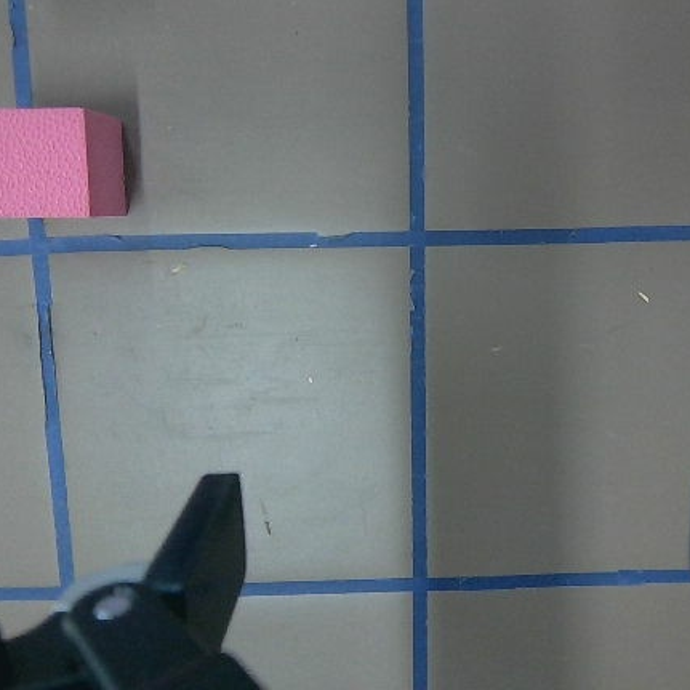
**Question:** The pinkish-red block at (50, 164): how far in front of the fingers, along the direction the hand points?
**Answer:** 26.2 centimetres

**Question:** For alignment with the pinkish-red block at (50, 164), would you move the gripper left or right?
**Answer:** left

